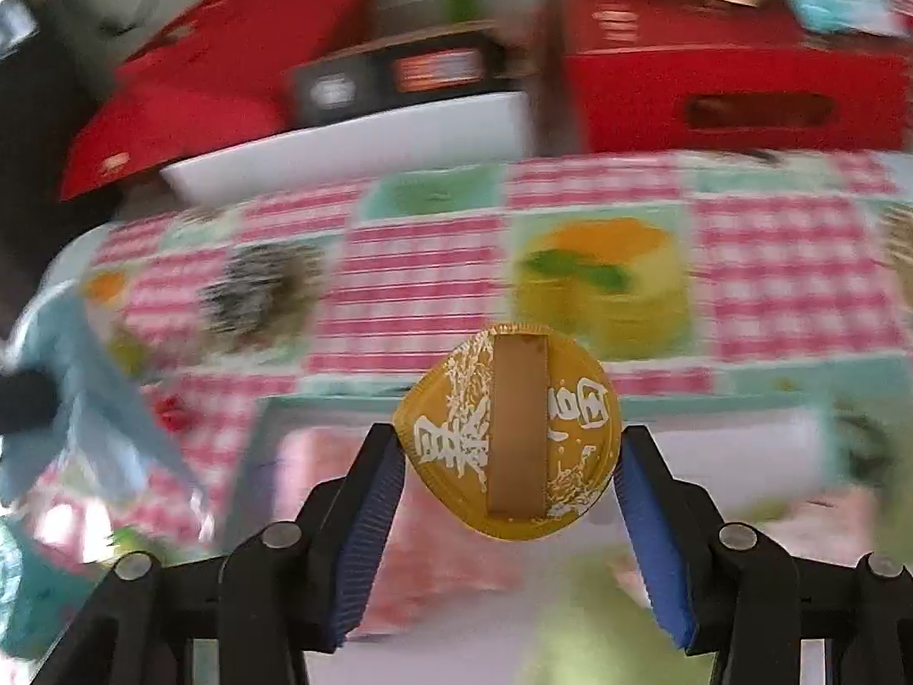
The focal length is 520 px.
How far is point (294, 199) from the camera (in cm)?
42.0
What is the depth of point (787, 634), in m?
0.051
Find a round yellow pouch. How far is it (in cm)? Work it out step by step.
Location: (507, 431)
Edges: (445, 503), (592, 356)
Span in the image = √((592 − 445)² + (503 − 356)²) = 208 px
Real span ≈ 4.8 cm
Distance = focal length × real span ÷ span in the image = 520 × 4.8 ÷ 208 = 12.0 cm
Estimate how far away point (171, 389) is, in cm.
32.9
